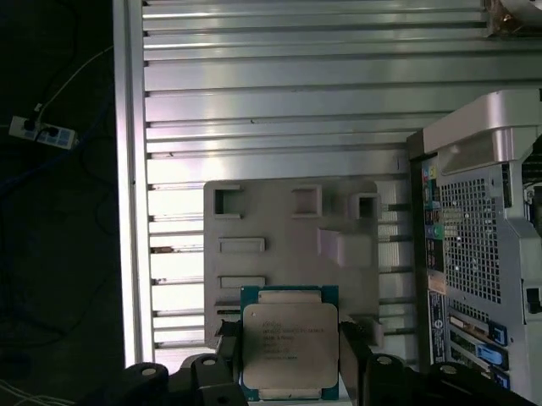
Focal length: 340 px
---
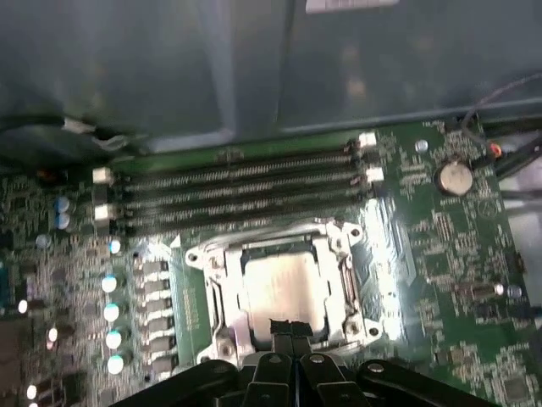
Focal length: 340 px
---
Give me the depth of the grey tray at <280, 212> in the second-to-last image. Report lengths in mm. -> 419 millimeters
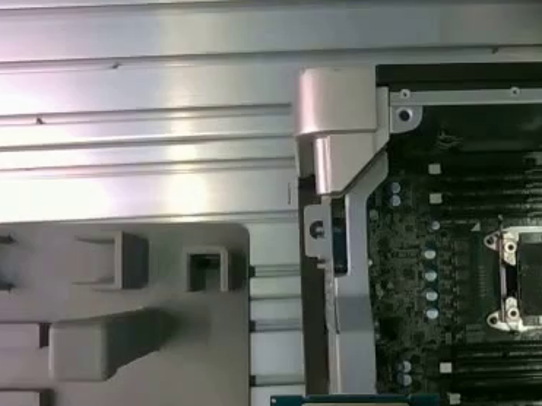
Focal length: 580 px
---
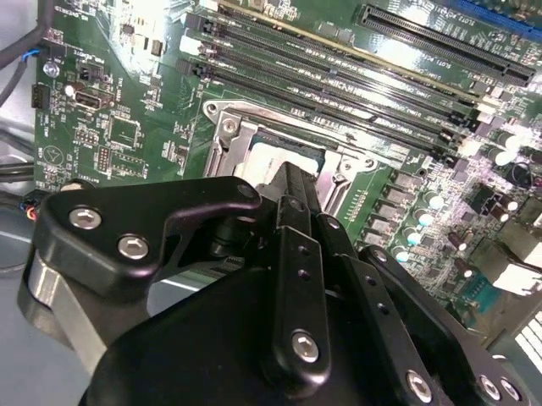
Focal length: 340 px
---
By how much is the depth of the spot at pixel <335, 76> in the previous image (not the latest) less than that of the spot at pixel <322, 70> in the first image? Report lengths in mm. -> 168 millimeters
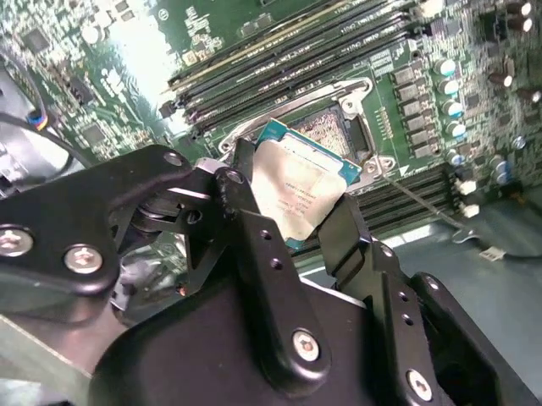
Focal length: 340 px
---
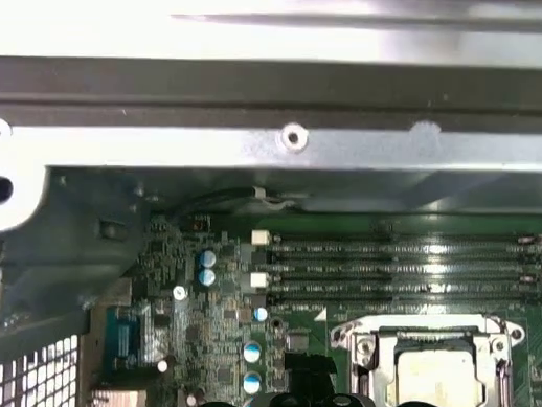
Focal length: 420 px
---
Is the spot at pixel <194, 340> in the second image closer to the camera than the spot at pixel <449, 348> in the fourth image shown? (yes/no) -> no
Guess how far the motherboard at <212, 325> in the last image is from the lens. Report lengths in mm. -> 214 millimeters
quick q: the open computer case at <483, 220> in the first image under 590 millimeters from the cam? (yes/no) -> yes
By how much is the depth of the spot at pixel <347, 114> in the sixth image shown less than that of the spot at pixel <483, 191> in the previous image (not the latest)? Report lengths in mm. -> 168 millimeters
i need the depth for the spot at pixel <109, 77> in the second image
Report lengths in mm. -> 129 millimeters
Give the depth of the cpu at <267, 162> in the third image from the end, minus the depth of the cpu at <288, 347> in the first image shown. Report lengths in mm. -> 41 millimeters
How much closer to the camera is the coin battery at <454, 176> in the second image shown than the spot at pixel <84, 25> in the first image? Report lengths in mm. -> 1041 millimeters
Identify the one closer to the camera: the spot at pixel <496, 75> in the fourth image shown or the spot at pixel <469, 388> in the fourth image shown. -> the spot at pixel <469, 388> in the fourth image shown
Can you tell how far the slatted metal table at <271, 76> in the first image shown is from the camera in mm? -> 431 millimeters
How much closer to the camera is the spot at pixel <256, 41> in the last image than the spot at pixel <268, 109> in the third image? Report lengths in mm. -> 189 millimeters
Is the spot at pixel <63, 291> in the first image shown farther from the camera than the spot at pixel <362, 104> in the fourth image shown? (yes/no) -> yes
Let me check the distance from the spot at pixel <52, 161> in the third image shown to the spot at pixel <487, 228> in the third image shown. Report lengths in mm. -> 320 millimeters
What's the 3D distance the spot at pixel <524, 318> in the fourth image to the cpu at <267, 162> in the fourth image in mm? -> 179 millimeters
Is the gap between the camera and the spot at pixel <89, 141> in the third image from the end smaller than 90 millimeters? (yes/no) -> no
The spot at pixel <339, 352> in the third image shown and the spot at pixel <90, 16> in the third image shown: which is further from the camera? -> the spot at pixel <90, 16> in the third image shown
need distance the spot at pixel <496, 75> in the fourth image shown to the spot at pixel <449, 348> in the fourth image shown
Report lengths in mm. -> 142 millimeters
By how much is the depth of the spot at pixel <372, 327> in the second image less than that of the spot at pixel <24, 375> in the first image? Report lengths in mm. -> 1025 millimeters
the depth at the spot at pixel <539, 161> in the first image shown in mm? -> 414 millimeters
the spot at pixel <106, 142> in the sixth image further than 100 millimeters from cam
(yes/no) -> no
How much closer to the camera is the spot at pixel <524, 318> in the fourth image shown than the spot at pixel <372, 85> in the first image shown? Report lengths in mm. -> 236 millimeters
